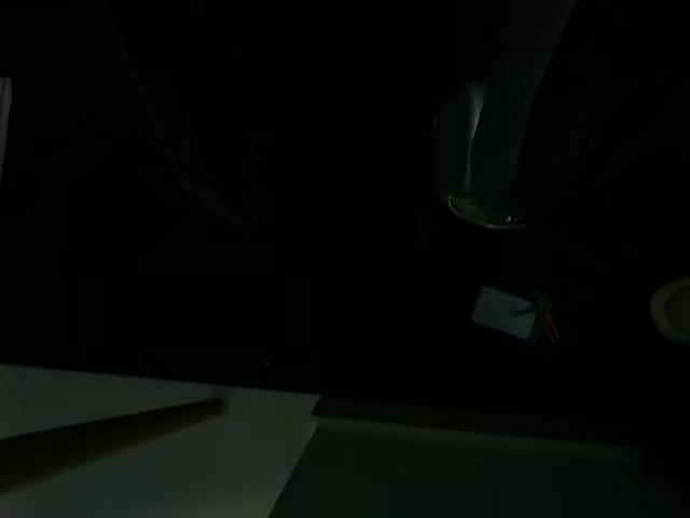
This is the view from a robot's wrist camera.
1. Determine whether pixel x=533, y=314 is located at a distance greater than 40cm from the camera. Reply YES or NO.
YES
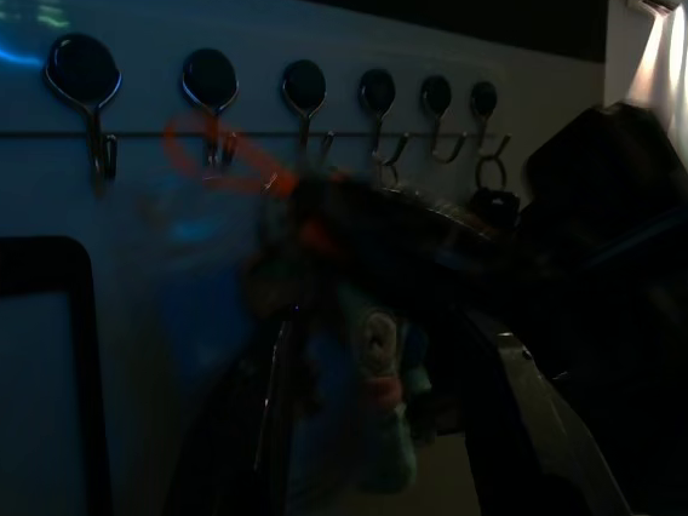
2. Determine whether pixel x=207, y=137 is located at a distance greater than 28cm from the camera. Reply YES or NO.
NO
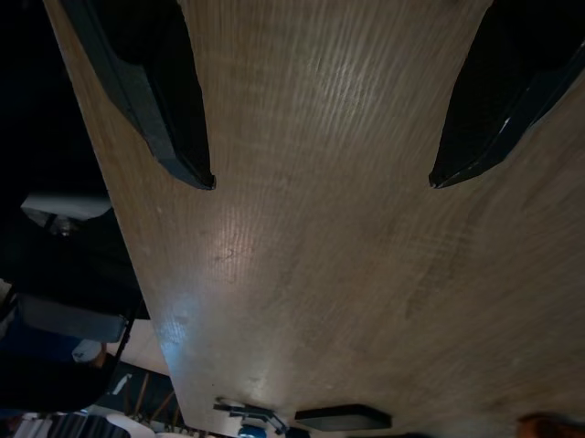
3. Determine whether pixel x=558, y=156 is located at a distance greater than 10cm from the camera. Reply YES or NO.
YES
